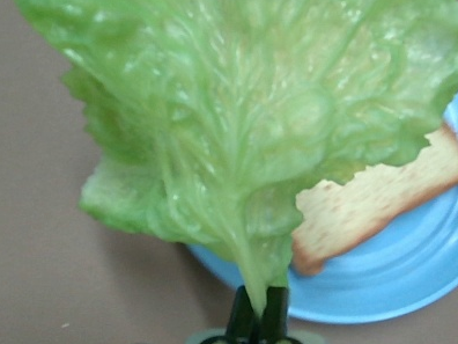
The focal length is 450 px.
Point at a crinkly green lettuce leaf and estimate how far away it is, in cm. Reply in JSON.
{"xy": [261, 31], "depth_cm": 12.5}
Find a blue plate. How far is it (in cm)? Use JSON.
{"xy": [434, 243], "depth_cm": 23.7}
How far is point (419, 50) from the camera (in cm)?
13.1
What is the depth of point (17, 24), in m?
0.247
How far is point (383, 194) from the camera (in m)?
0.232
